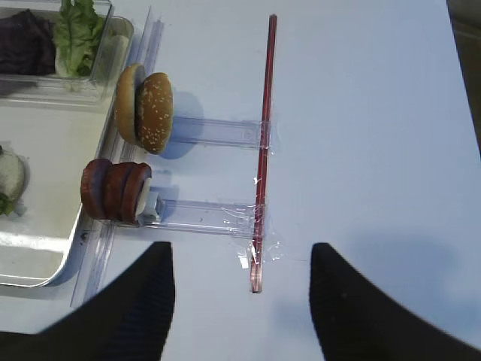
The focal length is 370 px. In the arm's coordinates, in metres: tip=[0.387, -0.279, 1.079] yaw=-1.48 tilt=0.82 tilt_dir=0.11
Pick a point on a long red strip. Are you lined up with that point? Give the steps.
Long red strip: pixel (258, 237)
Spot straight below the gripper: (245, 319)
Error right in the image ≈ 0.015 m
Error up in the image ≈ 0.084 m
Image right, in the arm's axes = (cos(yaw), sin(yaw)) = (cos(-1.48), sin(-1.48)) = (0.091, -0.996)
Image up, in the arm's axes = (-sin(yaw), cos(yaw)) = (0.996, 0.091)
Move = error right × image right + error up × image up = 0.015 × (0.091, -0.996) + 0.084 × (0.996, 0.091) = (0.085, -0.007) m
Target = tip + move = (0.387, -0.279) + (0.085, -0.007) = (0.472, -0.286) m
Distance to move = √(0.085² + (-0.007)²) = 0.085 m
Lined up (within 0.02 m)? 0.085 ≥ 0.02, so no
